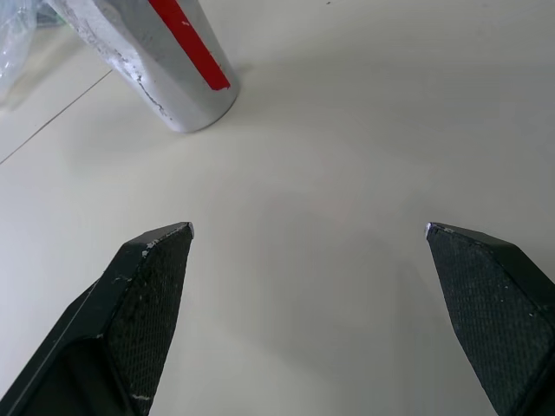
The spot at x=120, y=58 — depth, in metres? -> 0.158 m
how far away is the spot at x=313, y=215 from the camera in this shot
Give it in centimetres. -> 13.4 cm
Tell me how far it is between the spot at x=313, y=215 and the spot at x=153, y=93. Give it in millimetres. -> 107 mm
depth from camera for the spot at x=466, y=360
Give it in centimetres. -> 9.0 cm
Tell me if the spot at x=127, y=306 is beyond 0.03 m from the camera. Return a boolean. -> true
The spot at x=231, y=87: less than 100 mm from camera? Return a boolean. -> false
